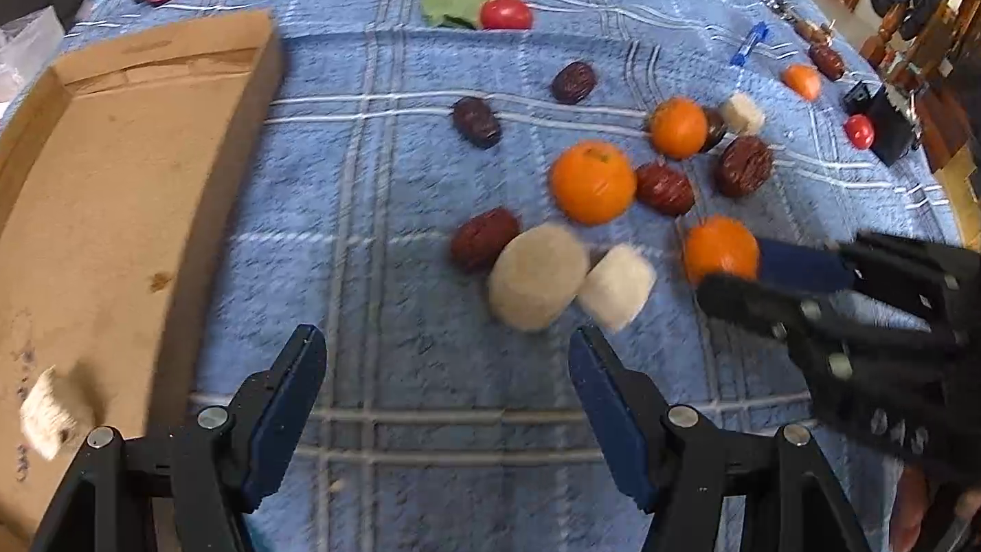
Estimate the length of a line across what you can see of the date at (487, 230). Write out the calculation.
Actual span ≈ 3.0 cm
Edge pixels: (457, 269), (505, 208)
Span in the image = √((505 - 457)² + (269 - 208)²) = 78 px
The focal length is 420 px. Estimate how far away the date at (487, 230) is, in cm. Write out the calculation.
Depth = focal length × actual span / span in the image = 420 × 3.0 / 78 = 16.2 cm
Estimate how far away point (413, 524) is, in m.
0.11
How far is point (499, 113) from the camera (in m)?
0.21
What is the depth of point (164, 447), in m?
0.06
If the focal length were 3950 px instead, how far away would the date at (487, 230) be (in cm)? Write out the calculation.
Depth = focal length × actual span / span in the image = 3950 × 3.0 / 78 = 151.9 cm
